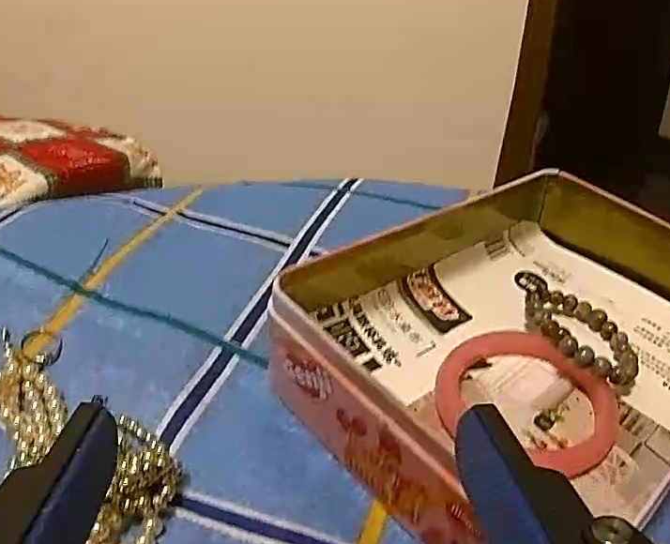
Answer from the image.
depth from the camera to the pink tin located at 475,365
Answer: Approximately 9.7 inches
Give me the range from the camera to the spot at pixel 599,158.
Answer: Approximately 102.1 inches
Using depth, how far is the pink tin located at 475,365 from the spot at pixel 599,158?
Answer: Approximately 107.0 inches
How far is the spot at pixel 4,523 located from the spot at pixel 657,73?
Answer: Approximately 124.8 inches
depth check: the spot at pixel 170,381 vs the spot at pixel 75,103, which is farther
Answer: The spot at pixel 75,103
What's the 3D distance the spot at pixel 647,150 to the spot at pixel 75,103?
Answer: Approximately 108.2 inches
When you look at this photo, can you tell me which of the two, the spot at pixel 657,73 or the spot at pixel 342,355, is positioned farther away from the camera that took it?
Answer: The spot at pixel 657,73
